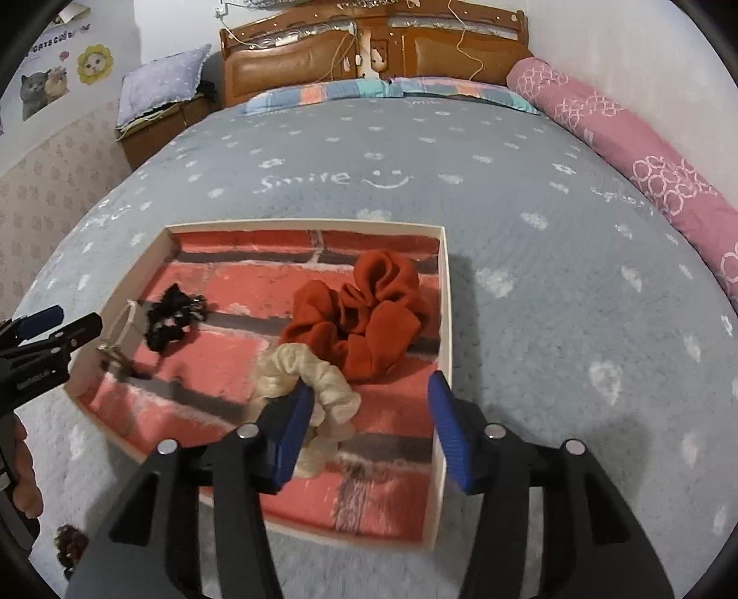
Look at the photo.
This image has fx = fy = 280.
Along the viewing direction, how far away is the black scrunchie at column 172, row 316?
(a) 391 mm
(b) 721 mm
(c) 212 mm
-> c
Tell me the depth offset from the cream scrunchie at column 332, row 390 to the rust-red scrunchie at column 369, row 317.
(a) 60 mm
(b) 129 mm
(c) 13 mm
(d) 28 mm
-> a
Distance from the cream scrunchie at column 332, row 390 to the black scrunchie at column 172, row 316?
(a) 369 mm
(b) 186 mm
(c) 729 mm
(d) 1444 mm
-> b
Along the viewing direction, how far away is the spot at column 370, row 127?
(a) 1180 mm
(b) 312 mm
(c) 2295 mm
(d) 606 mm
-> d
